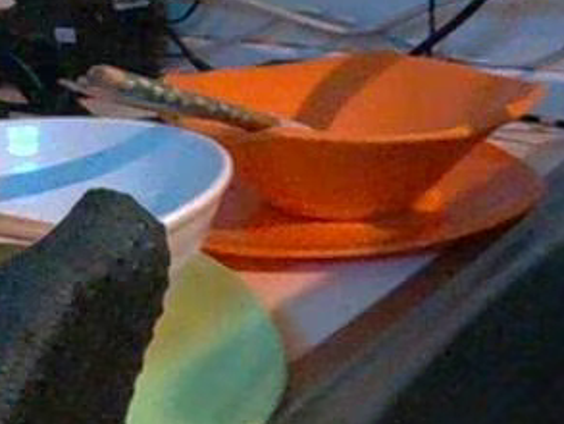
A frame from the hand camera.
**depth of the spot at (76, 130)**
Around 336 mm.

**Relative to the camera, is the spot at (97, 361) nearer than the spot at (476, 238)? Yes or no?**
yes

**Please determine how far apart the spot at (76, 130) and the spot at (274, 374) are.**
They're about 152 mm apart.

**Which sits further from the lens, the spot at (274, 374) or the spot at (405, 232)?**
The spot at (405, 232) sits farther back.

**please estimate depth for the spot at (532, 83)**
I'd say 379 mm.

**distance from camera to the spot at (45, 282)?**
Around 76 mm.

